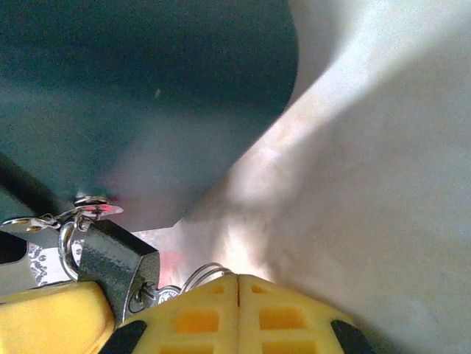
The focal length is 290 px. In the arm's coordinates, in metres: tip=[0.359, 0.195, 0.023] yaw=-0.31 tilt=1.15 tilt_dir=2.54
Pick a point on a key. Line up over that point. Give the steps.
Key: pixel (152, 293)
Spot straight below the gripper: (270, 280)
Gap right in the image ≈ -0.016 m
Gap up in the image ≈ -0.004 m
Image right, in the arm's axes = (cos(yaw), sin(yaw)) = (cos(-0.31), sin(-0.31)) = (0.952, -0.305)
Image up, in the arm's axes = (-sin(yaw), cos(yaw)) = (0.305, 0.952)
Move = gap right · image right + gap up · image up = -0.016 · (0.952, -0.305) + (-0.004) · (0.305, 0.952) = (-0.016, 0.001) m
Target = tip + move = (0.359, 0.195) + (-0.016, 0.001) = (0.343, 0.196) m
Length of the move = √((-0.016)² + 0.001²) = 0.016 m
Lined up before moving (within 0.02 m)? 0.016 < 0.02, so yes
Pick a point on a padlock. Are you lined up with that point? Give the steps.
Padlock: pixel (115, 254)
Spot straight below the gripper: (270, 280)
Gap right in the image ≈ -0.019 m
Gap up in the image ≈ 0.012 m
Image right, in the arm's axes = (cos(yaw), sin(yaw)) = (cos(-0.31), sin(-0.31)) = (0.952, -0.305)
Image up, in the arm's axes = (-sin(yaw), cos(yaw)) = (0.305, 0.952)
Move = gap right · image right + gap up · image up = -0.019 · (0.952, -0.305) + 0.012 · (0.305, 0.952) = (-0.014, 0.017) m
Target = tip + move = (0.359, 0.195) + (-0.014, 0.017) = (0.345, 0.212) m
Length of the move = √((-0.014)² + 0.017²) = 0.022 m
Lined up (within 0.02 m)? 0.022 ≥ 0.02, so no
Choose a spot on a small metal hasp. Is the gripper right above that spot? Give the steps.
Small metal hasp: pixel (92, 200)
Spot straight below the gripper: (270, 280)
Gap right in the image ≈ -0.032 m
Gap up in the image ≈ 0.027 m
Image right, in the arm's axes = (cos(yaw), sin(yaw)) = (cos(-0.31), sin(-0.31)) = (0.952, -0.305)
Image up, in the arm's axes = (-sin(yaw), cos(yaw)) = (0.305, 0.952)
Move = gap right · image right + gap up · image up = -0.032 · (0.952, -0.305) + 0.027 · (0.305, 0.952) = (-0.022, 0.035) m
Target = tip + move = (0.359, 0.195) + (-0.022, 0.035) = (0.337, 0.230) m
Length of the move = √((-0.022)² + 0.035²) = 0.041 m
Lined up (within 0.02 m)? 0.041 ≥ 0.02, so no
